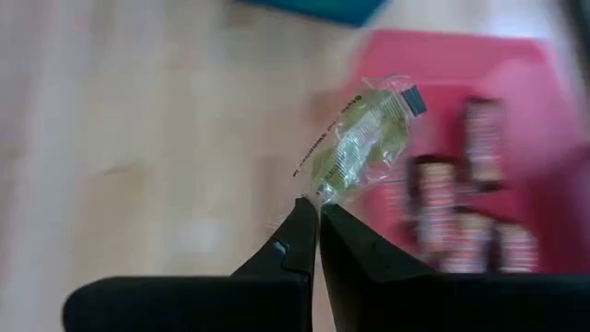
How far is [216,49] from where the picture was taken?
277mm

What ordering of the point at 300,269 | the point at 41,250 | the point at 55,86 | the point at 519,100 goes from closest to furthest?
the point at 300,269, the point at 41,250, the point at 55,86, the point at 519,100

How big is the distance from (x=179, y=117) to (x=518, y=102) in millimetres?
324

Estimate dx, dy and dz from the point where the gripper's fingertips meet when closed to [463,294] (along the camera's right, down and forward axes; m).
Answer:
(0.010, -0.003, -0.074)

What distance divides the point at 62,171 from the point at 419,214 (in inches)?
11.10

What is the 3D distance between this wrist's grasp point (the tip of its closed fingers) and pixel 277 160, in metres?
0.155

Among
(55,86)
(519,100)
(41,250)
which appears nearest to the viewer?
(41,250)

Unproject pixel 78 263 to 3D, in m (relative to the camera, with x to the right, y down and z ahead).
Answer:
(-0.154, 0.070, 0.213)

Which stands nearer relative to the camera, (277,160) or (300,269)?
(300,269)

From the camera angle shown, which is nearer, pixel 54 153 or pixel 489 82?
pixel 54 153

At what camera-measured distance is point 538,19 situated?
1.211ft

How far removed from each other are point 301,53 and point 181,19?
11.8 centimetres

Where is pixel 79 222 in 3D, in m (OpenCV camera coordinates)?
(-0.158, 0.043, 0.220)

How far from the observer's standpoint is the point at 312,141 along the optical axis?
0.891ft

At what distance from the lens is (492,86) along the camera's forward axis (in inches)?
12.46

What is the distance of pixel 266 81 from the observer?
27.9 cm

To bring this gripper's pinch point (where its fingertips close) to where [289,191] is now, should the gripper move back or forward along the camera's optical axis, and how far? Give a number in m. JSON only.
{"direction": "forward", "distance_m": 0.147}

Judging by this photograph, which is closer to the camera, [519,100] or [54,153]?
[54,153]

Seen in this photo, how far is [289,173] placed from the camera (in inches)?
10.21

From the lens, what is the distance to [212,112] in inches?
10.27

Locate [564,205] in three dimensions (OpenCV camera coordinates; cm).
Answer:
(23.7, 3.5, 25.9)

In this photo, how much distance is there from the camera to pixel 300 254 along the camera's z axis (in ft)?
0.218

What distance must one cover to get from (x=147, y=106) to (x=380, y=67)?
21.0 cm

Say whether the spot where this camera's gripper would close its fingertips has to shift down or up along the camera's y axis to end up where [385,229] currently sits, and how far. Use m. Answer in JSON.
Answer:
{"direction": "down", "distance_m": 0.033}

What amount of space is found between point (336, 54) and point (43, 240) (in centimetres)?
29.1

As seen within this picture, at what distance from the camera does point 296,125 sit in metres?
0.272

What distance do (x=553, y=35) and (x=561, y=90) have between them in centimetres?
16.9
